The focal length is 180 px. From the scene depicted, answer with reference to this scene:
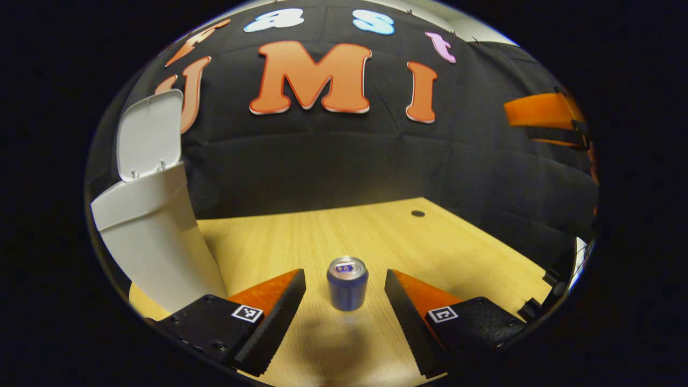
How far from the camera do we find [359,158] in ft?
1.913

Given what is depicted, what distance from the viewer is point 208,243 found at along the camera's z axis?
43.0cm

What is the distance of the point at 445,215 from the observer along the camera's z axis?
2.024 ft

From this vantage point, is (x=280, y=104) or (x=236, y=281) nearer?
(x=236, y=281)

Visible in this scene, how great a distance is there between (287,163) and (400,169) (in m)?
0.415

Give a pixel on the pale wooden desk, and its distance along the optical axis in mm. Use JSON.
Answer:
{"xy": [430, 242], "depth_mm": 459}

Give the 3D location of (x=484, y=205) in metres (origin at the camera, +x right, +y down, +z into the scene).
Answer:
(0.847, 0.063, 0.784)

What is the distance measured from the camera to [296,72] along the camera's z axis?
14.95 inches

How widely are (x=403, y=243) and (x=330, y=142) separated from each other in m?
0.424

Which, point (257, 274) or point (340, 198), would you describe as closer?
point (257, 274)

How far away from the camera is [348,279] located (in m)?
0.209

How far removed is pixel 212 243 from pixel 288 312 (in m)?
0.540

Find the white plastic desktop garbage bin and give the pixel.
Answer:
(152,235)

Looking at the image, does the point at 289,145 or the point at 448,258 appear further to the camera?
the point at 289,145

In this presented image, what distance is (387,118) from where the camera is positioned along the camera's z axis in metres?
0.528

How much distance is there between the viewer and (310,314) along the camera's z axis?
249 millimetres

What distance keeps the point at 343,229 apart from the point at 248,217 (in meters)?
0.392

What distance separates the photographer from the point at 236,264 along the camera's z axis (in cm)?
36.5

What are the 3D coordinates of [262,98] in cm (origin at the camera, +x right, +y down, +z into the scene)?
(-24.7, -33.7, 40.0)
